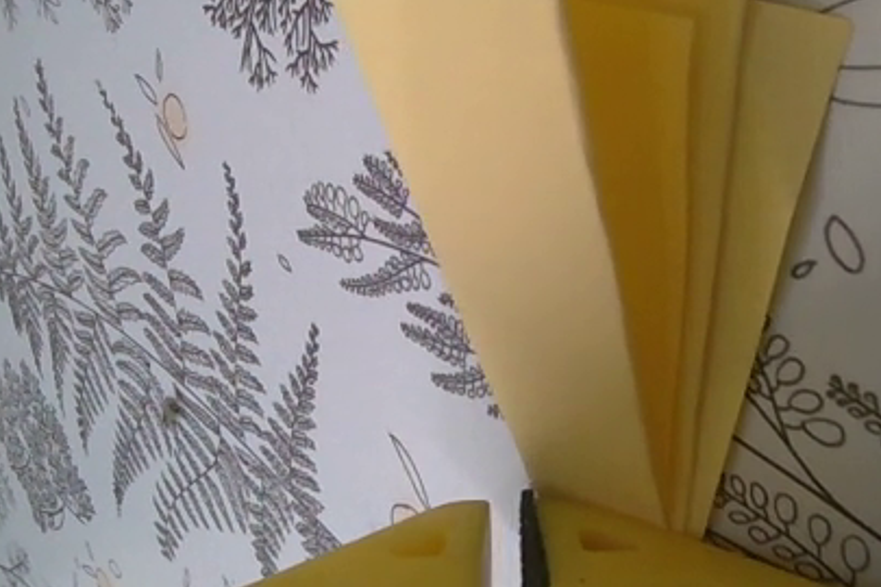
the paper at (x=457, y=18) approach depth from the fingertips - 0.007 metres
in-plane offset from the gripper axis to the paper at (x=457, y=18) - 0.005 metres to the left / 0.055 metres up
